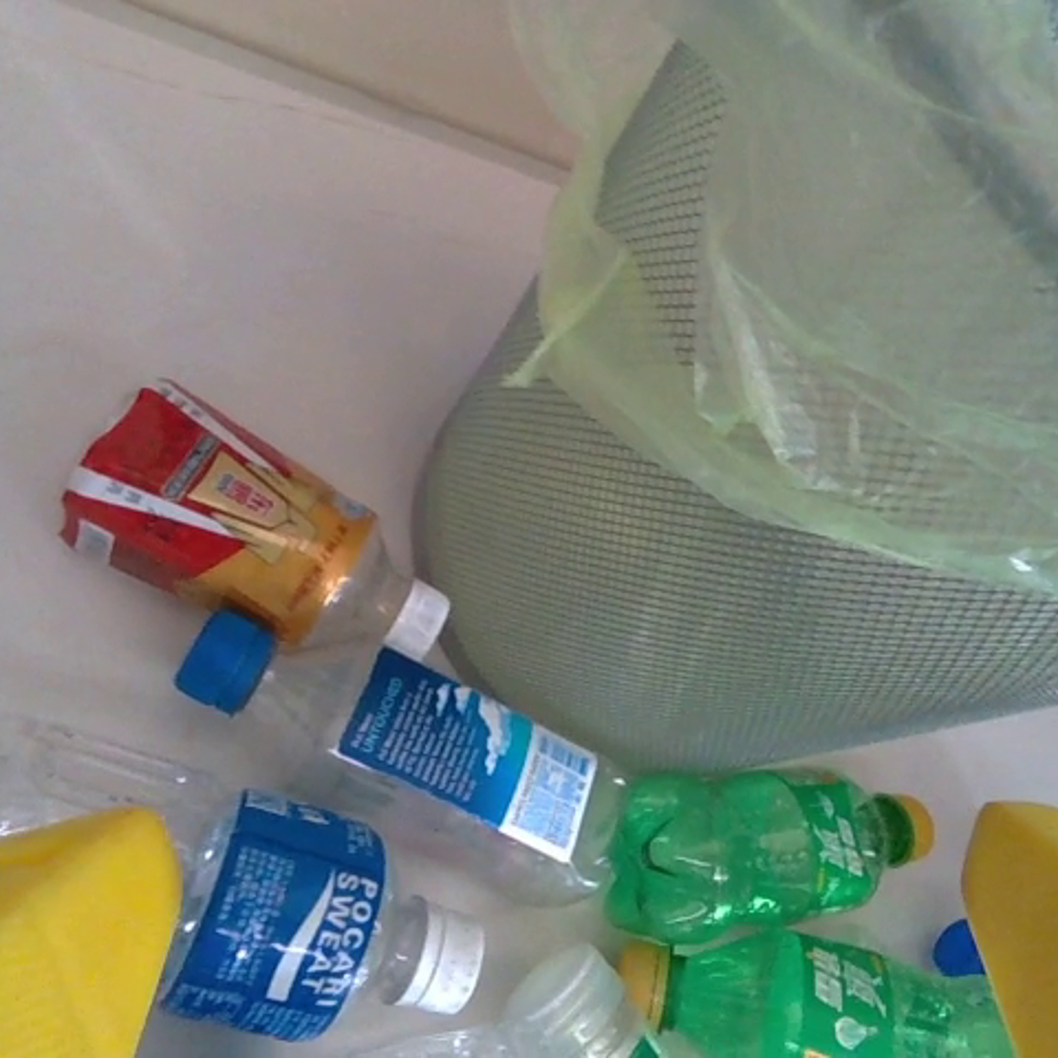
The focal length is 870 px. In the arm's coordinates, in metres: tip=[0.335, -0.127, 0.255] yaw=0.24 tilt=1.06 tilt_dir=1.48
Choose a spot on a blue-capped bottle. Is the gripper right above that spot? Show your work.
Blue-capped bottle: pixel (404, 748)
Spot straight below the gripper: (239, 953)
Gap right in the image ≈ 0.042 m
Gap up in the image ≈ 0.062 m
Image right, in the arm's axes = (cos(yaw), sin(yaw)) = (cos(0.24), sin(0.24)) = (0.971, 0.238)
Image up, in the arm's axes = (-sin(yaw), cos(yaw)) = (-0.238, 0.971)
Move = gap right × image right + gap up × image up = 0.042 × (0.971, 0.238) + 0.062 × (-0.238, 0.971) = (0.026, 0.070) m
Goal = tip + move = (0.335, -0.127) + (0.026, 0.070) = (0.361, -0.057) m
Length of the move = √(0.026² + 0.070²) = 0.075 m
Lined up (within 0.02 m)? 0.075 ≥ 0.02, so no
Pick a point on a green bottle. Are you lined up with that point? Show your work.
Green bottle: pixel (776, 992)
Spot straight below the gripper: (239, 953)
Gap right in the image ≈ 0.193 m
Gap up in the image ≈ -0.007 m
Image right, in the arm's axes = (cos(yaw), sin(yaw)) = (cos(0.24), sin(0.24)) = (0.971, 0.238)
Image up, in the arm's axes = (-sin(yaw), cos(yaw)) = (-0.238, 0.971)
Move = gap right × image right + gap up × image up = 0.193 × (0.971, 0.238) + (-0.007) × (-0.238, 0.971) = (0.189, 0.039) m
Goal = tip + move = (0.335, -0.127) + (0.189, 0.039) = (0.524, -0.088) m
Length of the move = √(0.189² + 0.039²) = 0.193 m
Lined up (within 0.02 m)? 0.193 ≥ 0.02, so no
